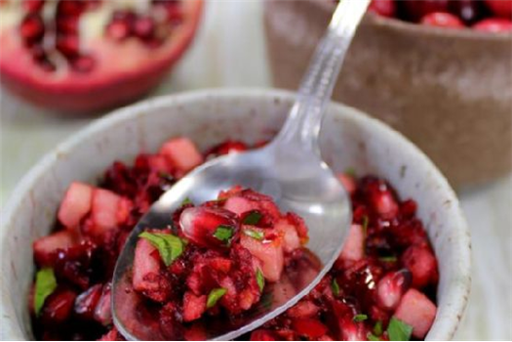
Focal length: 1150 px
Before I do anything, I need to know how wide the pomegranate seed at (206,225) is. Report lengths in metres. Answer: 0.007
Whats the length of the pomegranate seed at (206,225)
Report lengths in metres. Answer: 0.010
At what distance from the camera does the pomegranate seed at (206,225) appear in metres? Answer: 0.206
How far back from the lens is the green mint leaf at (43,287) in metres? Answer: 0.224
